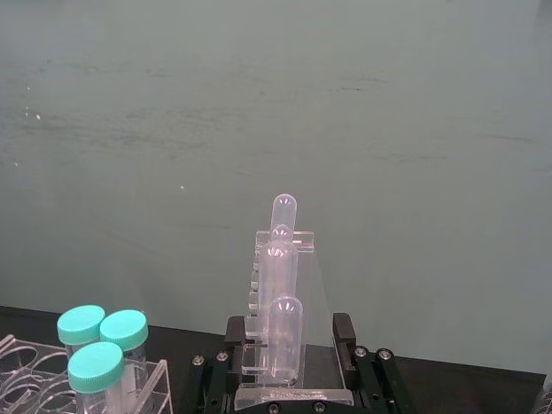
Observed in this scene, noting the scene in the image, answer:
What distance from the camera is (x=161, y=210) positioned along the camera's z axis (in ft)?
2.602

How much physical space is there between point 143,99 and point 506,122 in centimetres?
68.4

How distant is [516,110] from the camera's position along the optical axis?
605mm

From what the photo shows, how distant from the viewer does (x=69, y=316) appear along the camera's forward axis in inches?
10.69

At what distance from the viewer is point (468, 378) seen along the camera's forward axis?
15.06 inches

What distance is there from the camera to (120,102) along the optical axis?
713mm

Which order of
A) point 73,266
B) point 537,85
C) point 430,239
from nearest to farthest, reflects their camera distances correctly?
point 537,85 → point 430,239 → point 73,266

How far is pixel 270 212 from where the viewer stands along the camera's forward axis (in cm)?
75.7

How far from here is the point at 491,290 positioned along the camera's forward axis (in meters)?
0.755

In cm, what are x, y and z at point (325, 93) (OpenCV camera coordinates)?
(9.1, -20.9, 64.4)

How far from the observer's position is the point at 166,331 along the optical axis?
44.0 cm

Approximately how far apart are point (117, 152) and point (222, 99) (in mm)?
269

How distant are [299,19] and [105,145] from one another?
0.477m

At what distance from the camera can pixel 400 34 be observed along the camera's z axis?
1.934ft

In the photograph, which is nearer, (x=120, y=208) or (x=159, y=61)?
(x=159, y=61)

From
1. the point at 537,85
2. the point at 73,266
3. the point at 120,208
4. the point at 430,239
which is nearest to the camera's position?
the point at 537,85

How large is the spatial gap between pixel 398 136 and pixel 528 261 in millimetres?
386

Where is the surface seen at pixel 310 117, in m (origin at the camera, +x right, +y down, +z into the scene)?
(0.066, -0.171, 0.666)

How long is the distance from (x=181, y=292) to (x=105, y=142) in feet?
1.305

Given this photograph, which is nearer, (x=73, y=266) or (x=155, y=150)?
(x=155, y=150)

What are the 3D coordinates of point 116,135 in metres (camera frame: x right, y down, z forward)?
(-0.341, -0.153, 0.741)

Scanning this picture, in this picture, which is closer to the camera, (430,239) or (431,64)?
(431,64)

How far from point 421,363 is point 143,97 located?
0.665 m
